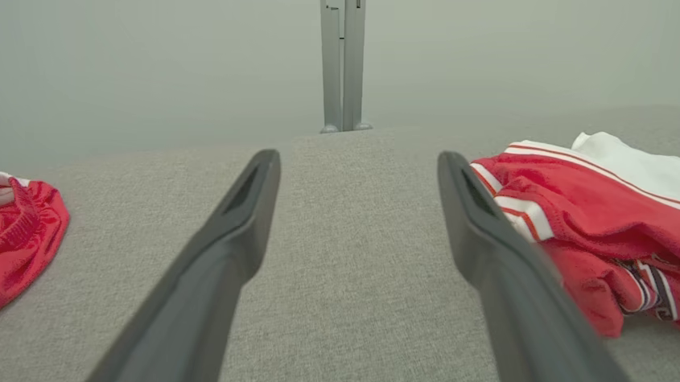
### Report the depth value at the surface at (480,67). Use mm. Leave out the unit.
784

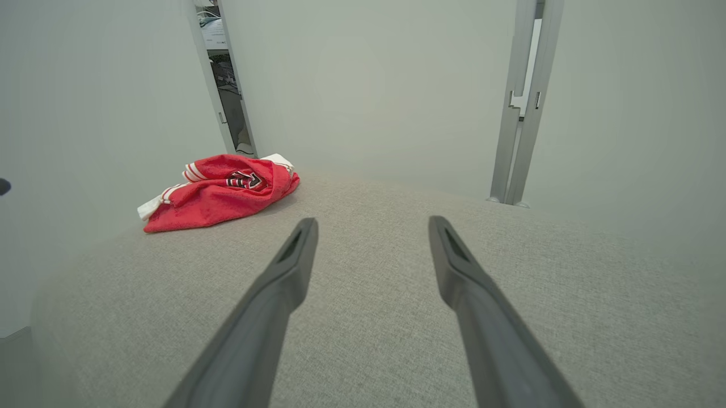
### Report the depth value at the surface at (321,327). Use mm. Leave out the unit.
254

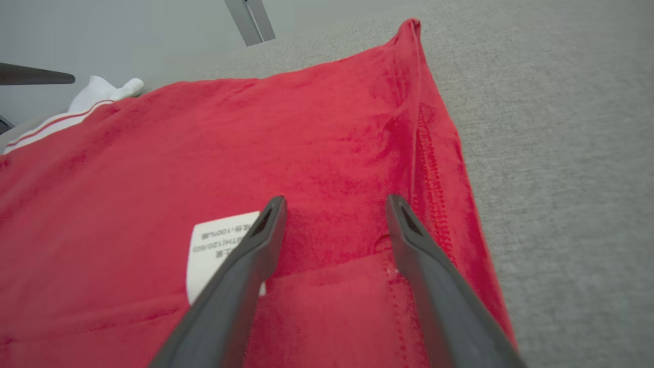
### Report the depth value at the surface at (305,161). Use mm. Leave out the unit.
128

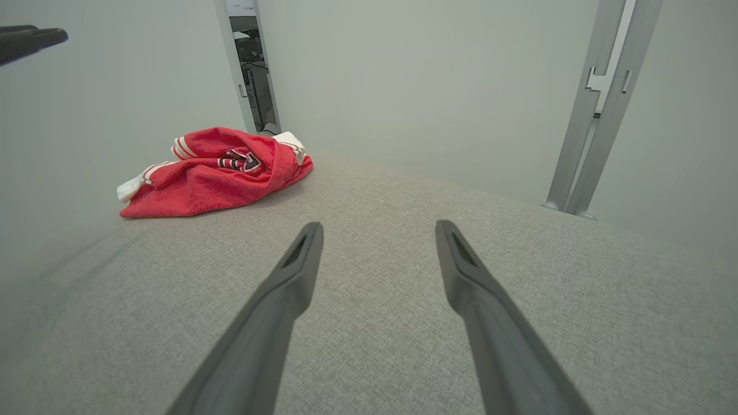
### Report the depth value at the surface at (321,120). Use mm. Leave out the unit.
976

